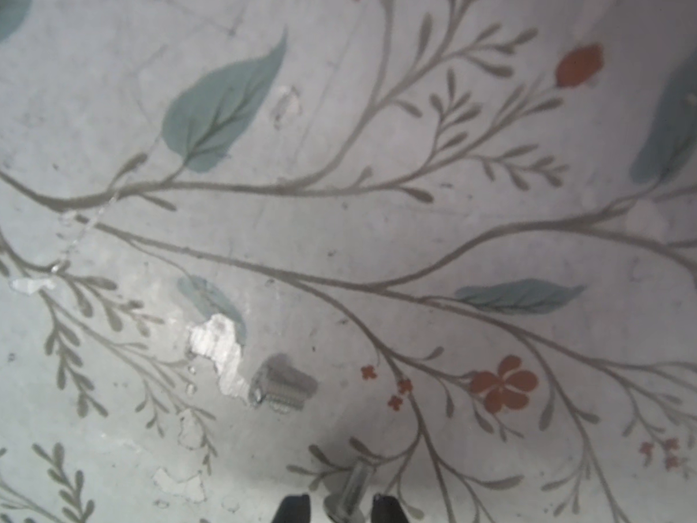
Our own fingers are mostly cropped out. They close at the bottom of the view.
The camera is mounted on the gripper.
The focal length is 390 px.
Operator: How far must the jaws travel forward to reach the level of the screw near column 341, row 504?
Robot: 1 centimetre
